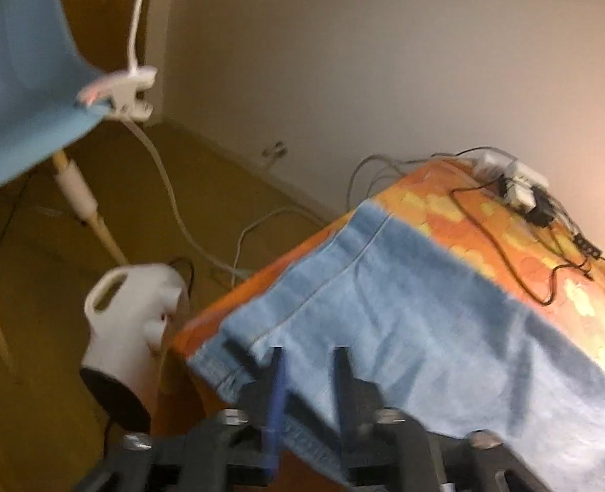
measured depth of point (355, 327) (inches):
8.1
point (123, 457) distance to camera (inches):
2.2
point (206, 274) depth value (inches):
26.8
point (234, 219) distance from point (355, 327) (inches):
26.6
